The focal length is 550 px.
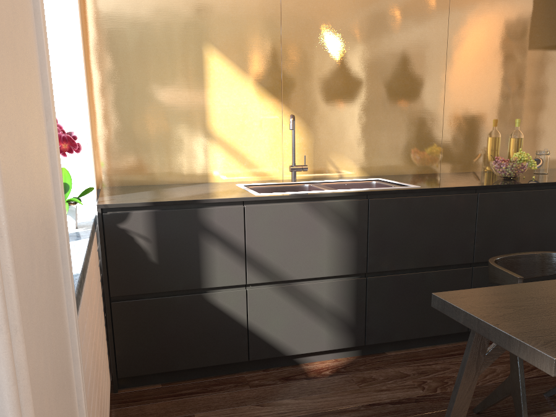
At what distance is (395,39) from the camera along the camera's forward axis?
3.38 metres

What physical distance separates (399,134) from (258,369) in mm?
1718

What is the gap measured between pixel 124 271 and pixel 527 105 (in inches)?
112

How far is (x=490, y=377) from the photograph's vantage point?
260cm

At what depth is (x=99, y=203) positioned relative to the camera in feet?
7.82

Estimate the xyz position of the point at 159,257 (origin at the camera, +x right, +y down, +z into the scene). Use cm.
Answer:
(-54, 22, 247)

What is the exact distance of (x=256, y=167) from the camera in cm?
326

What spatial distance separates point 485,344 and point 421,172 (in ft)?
6.45

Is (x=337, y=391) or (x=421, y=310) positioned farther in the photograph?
(x=421, y=310)

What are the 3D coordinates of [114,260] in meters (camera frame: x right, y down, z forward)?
(-0.72, 0.23, 2.42)

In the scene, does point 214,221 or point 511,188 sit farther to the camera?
point 511,188

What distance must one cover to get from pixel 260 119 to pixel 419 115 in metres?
1.03

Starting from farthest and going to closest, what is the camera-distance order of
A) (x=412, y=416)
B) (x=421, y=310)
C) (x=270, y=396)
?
(x=421, y=310) > (x=270, y=396) > (x=412, y=416)

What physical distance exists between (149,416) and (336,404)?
0.82 meters

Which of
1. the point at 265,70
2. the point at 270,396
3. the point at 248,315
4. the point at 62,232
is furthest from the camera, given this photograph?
the point at 265,70

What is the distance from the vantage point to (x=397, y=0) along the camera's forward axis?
11.0 feet

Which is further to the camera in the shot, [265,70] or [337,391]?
[265,70]

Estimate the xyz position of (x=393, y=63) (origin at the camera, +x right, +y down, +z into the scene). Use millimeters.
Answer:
(699, -875, 3398)

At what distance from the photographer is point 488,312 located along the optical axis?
5.10ft

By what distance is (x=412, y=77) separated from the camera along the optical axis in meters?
3.45

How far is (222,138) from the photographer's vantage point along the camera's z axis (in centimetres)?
318

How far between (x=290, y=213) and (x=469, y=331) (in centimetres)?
127

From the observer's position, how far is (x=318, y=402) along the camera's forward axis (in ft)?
7.81
